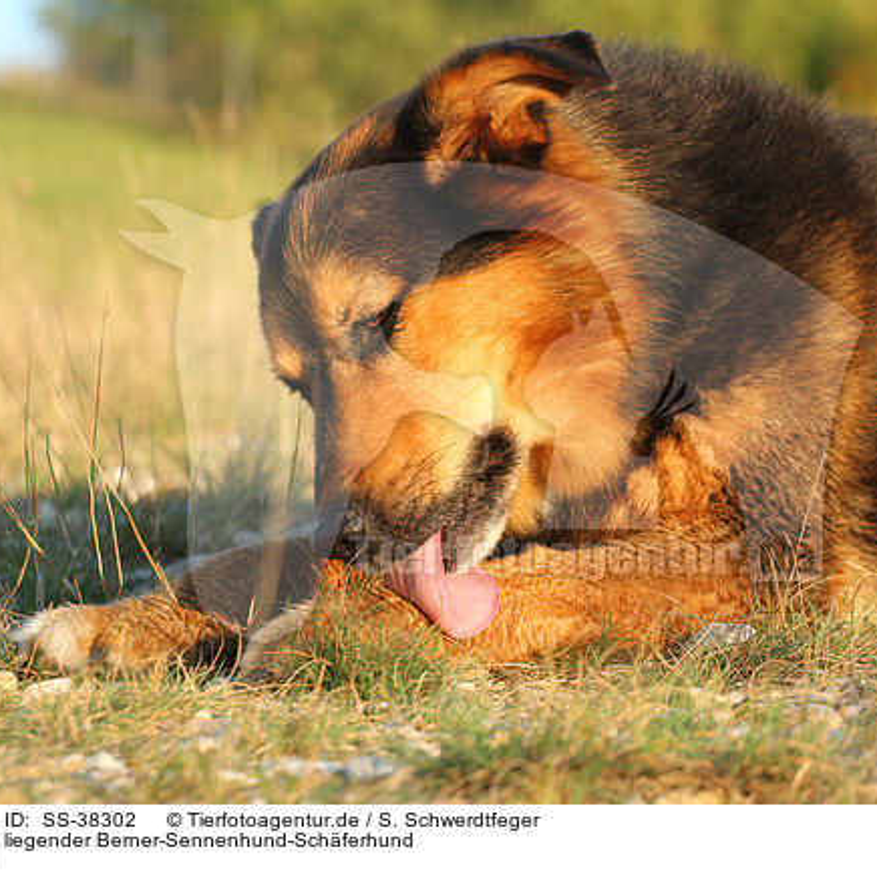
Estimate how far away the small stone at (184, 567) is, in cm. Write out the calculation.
Endpoints: (166, 576), (206, 554)
True span: about 16.5 cm
Span in the image = sqrt((206 - 166)^2 + (576 - 554)^2) = 46 px
Focal length: about 1070 px
Depth = focal length * true span / span in the image = 1070 * 16.5 / 46 = 383.8 cm
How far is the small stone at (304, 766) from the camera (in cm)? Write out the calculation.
Endpoints: (261, 767), (339, 767)
True span: about 16.1 cm
Span in the image = 339 - 261 = 78 px
Depth = focal length * true span / span in the image = 1070 * 16.1 / 78 = 220.9 cm
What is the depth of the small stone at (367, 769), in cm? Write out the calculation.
Endpoints: (342, 768), (398, 768)
True span: about 11.4 cm
Span in the image = 398 - 342 = 56 px
Depth = focal length * true span / span in the image = 1070 * 11.4 / 56 = 217.8 cm
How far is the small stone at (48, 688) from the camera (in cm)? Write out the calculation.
Endpoints: (21, 698), (73, 683)
True span: about 13.2 cm
Span in the image = sqrt((73 - 21)^2 + (698 - 683)^2) = 54 px
Depth = focal length * true span / span in the image = 1070 * 13.2 / 54 = 261.6 cm
